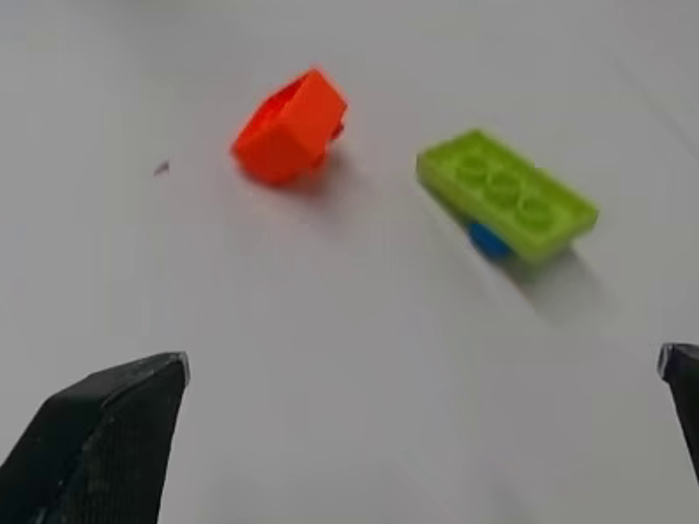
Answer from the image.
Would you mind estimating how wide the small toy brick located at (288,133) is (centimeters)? It measures about 4.2 cm.
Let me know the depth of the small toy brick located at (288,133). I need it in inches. Around 9.2 in.
